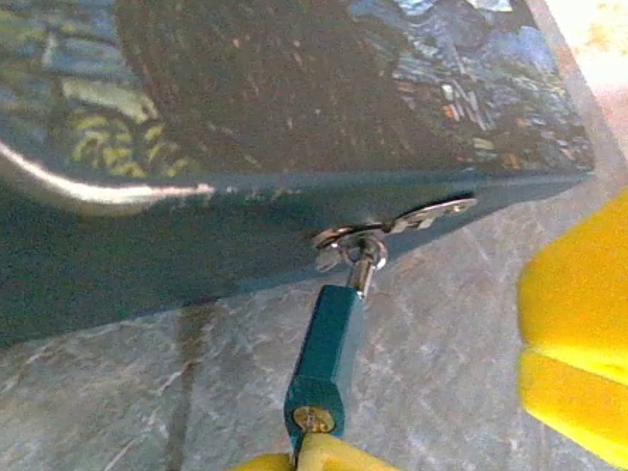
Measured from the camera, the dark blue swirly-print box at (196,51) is 63 mm away.
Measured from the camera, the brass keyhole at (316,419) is 96 mm away.
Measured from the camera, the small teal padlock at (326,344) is 99 mm away.
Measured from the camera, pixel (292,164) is 69 mm away.
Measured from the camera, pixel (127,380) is 120 mm away.
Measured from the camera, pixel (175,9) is 63 mm away.
